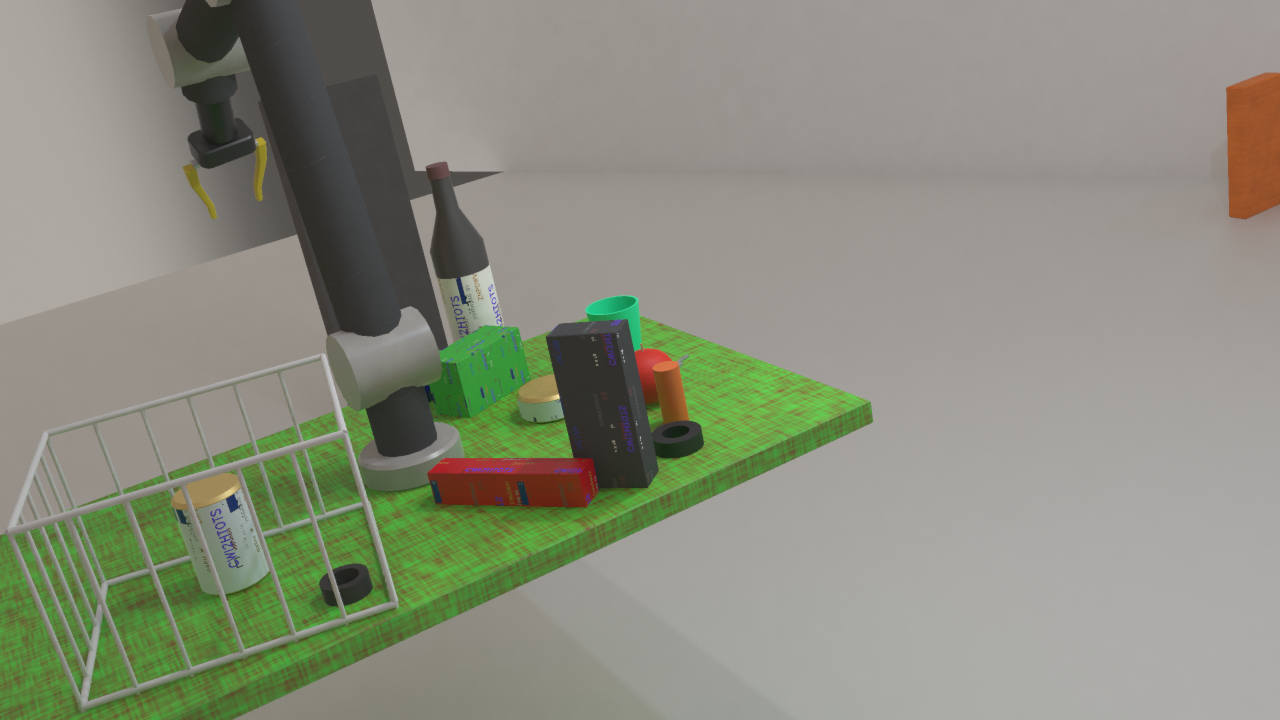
The can at (221, 534) is how far from the camera?
=> about 1.27 m
distance camera the spot at (1159, 189)
=> about 4.04 m
depth of the spot at (210, 147)
=> about 1.71 m
I want to know how far the spot at (1016, 298) is from the camera.
=> about 3.39 m
Along the optical axis, what's the offset from the spot at (195, 586) to the spot at (469, 659)?
=> about 0.92 m
Tell me the distance from the viewpoint to the box at (604, 401).
=> about 1.32 m
Identify the one closer to the camera: the spot at (1175, 232) or the spot at (543, 487).
=> the spot at (543, 487)
